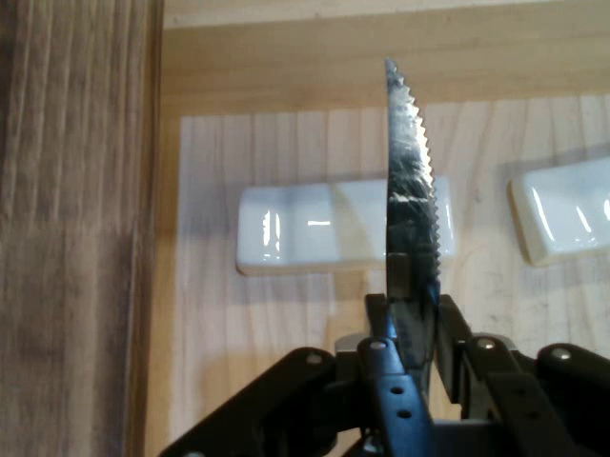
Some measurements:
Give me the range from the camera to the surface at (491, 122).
29.9 centimeters
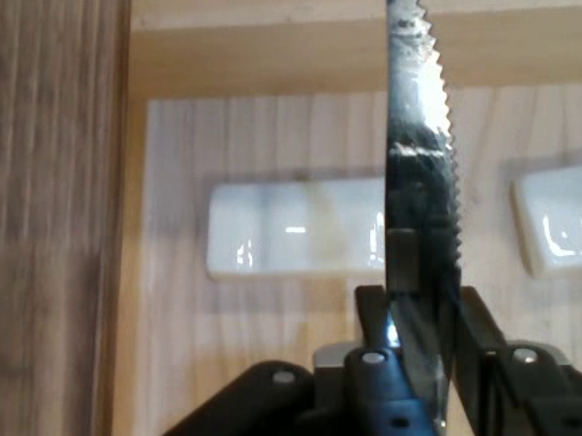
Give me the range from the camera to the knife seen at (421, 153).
16.7 centimeters
